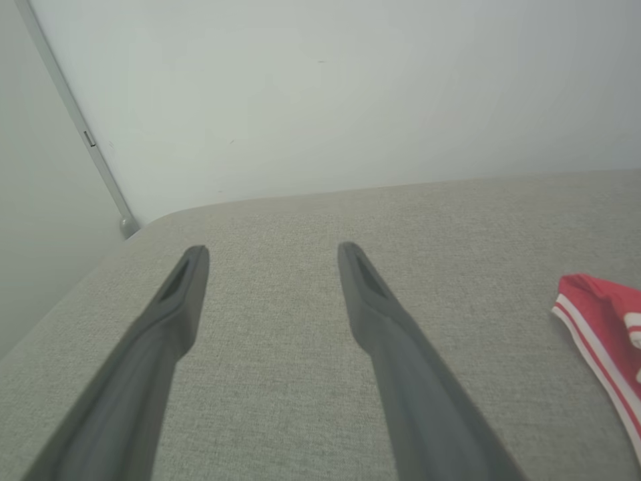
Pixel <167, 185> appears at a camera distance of 75.1 centimeters.
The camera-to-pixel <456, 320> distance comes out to 24.2 centimeters.
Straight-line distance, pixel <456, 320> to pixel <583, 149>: 53.5 centimeters.
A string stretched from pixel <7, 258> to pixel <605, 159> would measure 107.6 centimeters.
